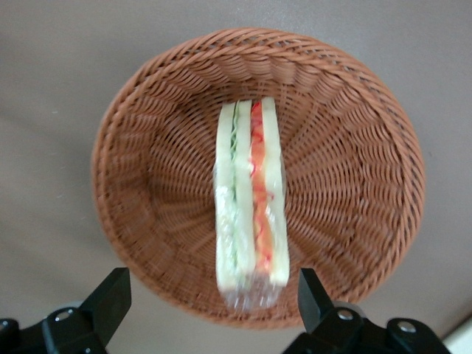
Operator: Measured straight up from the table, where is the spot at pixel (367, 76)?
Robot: 56 millimeters.
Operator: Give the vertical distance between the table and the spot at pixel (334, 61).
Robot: 57 millimeters.
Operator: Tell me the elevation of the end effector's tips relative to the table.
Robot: 152 millimeters.
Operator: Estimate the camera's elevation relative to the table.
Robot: 281 millimeters.
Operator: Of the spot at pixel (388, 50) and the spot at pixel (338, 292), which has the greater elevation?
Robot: The spot at pixel (338, 292).
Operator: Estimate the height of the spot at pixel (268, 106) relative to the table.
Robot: 38 millimeters.
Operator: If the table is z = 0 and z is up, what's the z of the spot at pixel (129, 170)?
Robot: 29 millimeters.
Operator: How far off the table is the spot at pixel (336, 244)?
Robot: 16 millimeters.
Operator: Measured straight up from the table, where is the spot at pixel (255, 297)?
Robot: 124 millimeters.
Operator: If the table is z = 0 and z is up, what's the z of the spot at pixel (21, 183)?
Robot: 0 millimeters.
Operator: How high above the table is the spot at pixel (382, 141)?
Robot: 42 millimeters.
